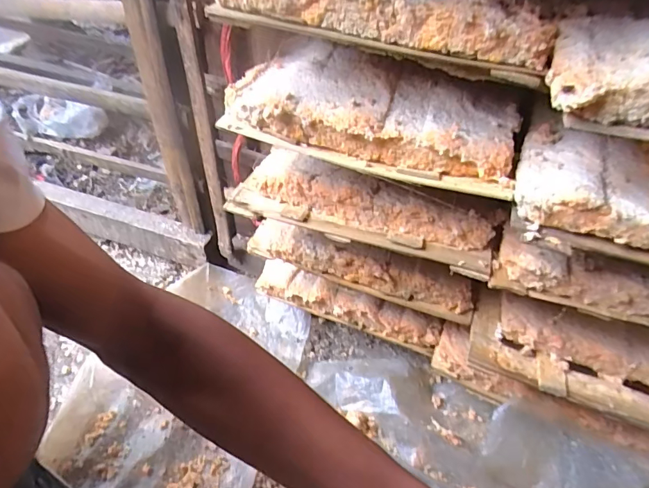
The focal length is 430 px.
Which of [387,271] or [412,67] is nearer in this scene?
[412,67]

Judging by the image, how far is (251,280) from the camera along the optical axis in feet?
1.954

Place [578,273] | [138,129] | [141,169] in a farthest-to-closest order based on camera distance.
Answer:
1. [138,129]
2. [141,169]
3. [578,273]

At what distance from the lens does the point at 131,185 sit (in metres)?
0.775

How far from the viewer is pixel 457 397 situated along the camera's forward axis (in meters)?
0.519

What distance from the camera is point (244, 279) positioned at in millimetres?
594

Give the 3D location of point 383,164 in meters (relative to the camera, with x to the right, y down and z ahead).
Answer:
(0.044, -0.060, 0.321)

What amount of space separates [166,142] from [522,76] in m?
0.388

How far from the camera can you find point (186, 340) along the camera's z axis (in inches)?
10.99

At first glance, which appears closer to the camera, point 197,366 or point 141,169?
point 197,366

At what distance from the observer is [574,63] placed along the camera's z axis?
0.240 metres

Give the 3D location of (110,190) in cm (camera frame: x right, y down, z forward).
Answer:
(-38.8, -9.7, 77.6)

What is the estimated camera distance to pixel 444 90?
347 mm

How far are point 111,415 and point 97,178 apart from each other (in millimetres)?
481

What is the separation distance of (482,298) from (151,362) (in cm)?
32.0

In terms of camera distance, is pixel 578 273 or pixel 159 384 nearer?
pixel 159 384

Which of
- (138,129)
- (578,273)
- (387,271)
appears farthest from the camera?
(138,129)

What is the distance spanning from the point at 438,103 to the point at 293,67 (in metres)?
0.129

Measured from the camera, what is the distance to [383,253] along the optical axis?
424 millimetres

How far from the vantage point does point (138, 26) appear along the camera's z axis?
40.5 centimetres

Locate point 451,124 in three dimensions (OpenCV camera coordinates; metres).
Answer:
(0.092, -0.087, 0.312)

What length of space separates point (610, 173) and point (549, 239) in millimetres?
65

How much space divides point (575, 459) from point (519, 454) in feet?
0.169
